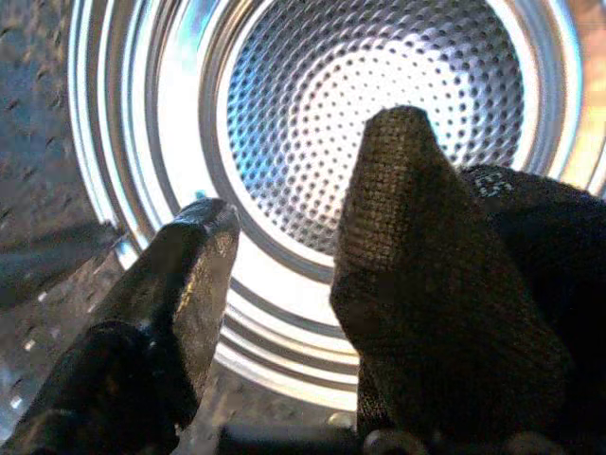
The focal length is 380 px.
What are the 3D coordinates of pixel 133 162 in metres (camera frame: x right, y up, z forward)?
(-0.184, 0.065, 0.412)

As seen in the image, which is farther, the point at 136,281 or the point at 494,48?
the point at 494,48

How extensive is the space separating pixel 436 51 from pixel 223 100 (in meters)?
0.230

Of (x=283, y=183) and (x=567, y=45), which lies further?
(x=283, y=183)

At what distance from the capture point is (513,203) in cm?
6.2

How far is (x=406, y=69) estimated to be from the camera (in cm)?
39.6

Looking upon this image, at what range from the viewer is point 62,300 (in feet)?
1.169

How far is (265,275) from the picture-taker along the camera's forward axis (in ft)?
1.493

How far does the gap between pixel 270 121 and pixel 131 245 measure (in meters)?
0.205

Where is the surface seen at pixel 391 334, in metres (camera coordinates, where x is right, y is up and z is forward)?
(0.014, -0.017, 0.060)

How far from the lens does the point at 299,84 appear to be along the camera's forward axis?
42.4cm

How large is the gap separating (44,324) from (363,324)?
1.269 ft

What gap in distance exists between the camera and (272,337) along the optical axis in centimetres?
43.4

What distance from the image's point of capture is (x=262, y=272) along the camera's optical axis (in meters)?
0.456

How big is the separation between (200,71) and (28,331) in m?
0.304

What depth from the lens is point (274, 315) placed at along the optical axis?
0.443m

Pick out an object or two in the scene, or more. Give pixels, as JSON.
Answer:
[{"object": "dark garment", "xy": [492, 284]}]

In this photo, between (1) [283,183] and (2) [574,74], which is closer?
(2) [574,74]
